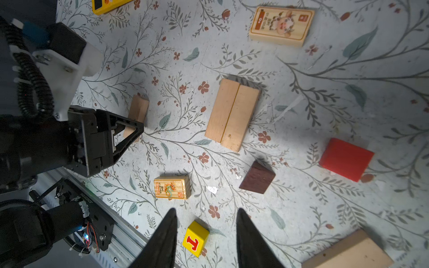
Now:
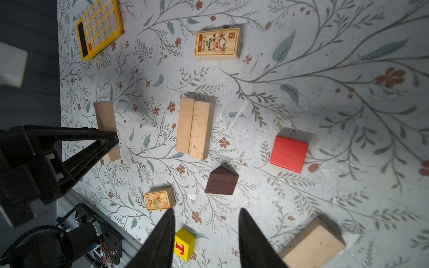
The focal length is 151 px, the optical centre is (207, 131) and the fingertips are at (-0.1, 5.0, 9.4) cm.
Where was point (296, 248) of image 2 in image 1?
[335, 258]
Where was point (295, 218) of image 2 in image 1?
[333, 227]
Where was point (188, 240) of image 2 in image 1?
[202, 235]
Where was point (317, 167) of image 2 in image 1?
[371, 178]
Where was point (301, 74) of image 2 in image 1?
[374, 77]
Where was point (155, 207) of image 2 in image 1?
[167, 195]
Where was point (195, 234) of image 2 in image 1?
[210, 229]
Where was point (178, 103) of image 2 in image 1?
[213, 84]
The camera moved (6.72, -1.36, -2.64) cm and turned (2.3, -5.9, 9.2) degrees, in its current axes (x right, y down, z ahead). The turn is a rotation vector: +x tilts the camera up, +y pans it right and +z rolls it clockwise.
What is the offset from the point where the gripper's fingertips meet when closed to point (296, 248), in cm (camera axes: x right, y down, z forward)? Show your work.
Match in image 1: (335, 258)
Lens distortion: small
With the camera's turn undone = (335, 258) rotated by (-2.3, 5.9, -9.2) degrees = (393, 257)
Shift in x = 393 - 296 = 97 px
Pixels from centre = 393 - 207 = 186 px
Depth = (focal length * move right - pixels from centre * move ahead) / shift = (151 * 6.72 - 186 * (-2.64)) / 97 = (1014.72 - (-491.04)) / 97 = 1505.76 / 97 = 15.5 cm
Right of the camera: about 9.2 cm
Down from the camera: about 11.3 cm
Offset = (right, down, depth) - fingertips = (9.2, 11.3, 15.5) - (-0.1, 5.0, 9.4) = (9.3, 6.3, 6.1) cm
Would the fingertips close on that exact spot? no
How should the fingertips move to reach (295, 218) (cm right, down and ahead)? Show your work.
Match in image 1: (333, 227)
Lens distortion: small
With the camera's turn undone = (333, 227) rotated by (-2.3, 5.9, -9.2) degrees = (383, 221)
Shift in x = 383 - 295 = 88 px
Pixels from centre = 383 - 207 = 176 px
Depth = (focal length * move right - pixels from centre * move ahead) / shift = (151 * 6.72 - 176 * (-2.64)) / 88 = (1014.72 - (-464.64)) / 88 = 1479.36 / 88 = 16.8 cm
Right of the camera: about 9.9 cm
Down from the camera: about 9.2 cm
Offset = (right, down, depth) - fingertips = (9.9, 9.2, 16.8) - (-0.1, 5.0, 9.4) = (10.0, 4.2, 7.4) cm
Would the fingertips close on that exact spot? no
